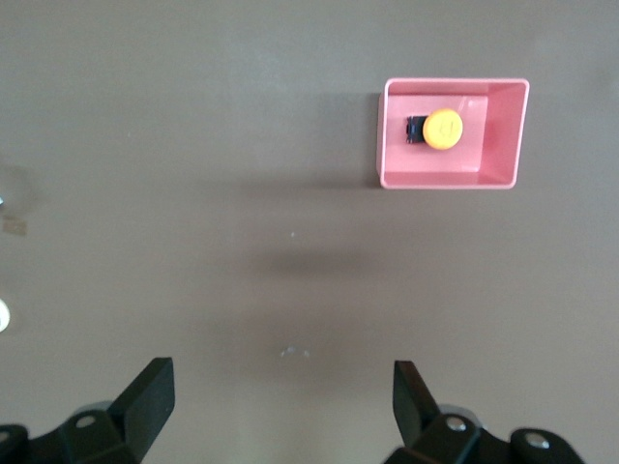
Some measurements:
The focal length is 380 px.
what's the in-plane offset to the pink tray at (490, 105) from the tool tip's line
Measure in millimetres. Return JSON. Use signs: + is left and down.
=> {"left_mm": -220, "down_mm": -175}
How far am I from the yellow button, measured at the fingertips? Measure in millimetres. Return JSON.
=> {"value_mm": 299}
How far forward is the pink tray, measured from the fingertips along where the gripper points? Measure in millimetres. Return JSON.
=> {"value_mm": 285}
